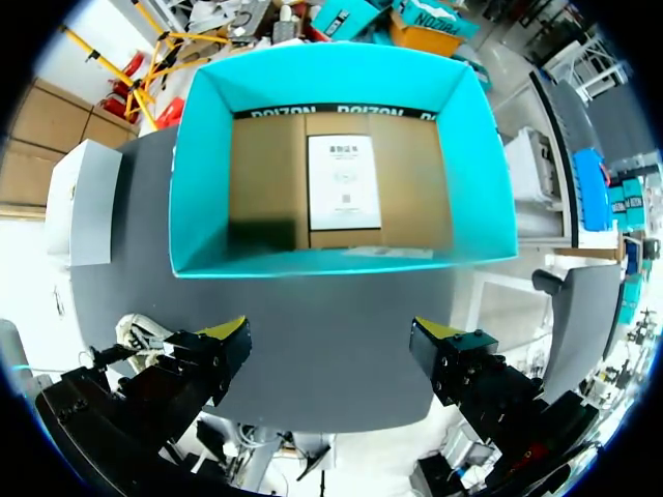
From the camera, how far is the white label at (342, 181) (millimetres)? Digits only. 347
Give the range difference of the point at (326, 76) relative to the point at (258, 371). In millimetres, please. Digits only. -100
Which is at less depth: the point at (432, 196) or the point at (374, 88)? point at (374, 88)
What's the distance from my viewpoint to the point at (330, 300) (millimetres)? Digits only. 349
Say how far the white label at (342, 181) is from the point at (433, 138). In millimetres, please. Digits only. 196
